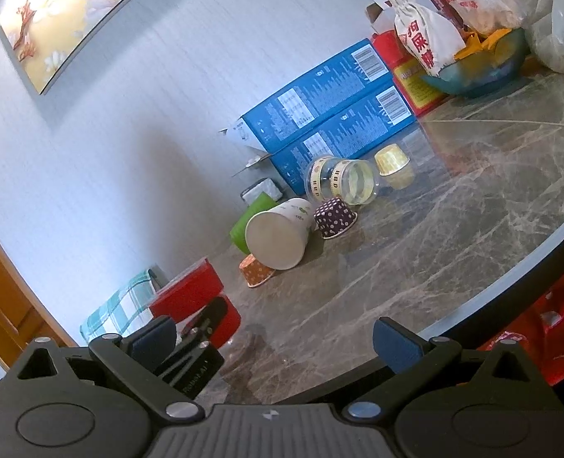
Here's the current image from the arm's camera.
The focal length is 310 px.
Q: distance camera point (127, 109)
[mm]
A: 805 millimeters
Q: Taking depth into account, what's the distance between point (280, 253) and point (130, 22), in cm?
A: 90.0 centimeters
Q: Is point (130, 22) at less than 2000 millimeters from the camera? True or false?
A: true
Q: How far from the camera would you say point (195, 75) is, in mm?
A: 779 millimeters
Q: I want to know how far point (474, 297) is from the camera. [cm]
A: 13.7 centimeters
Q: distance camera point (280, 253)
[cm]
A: 33.4 centimeters
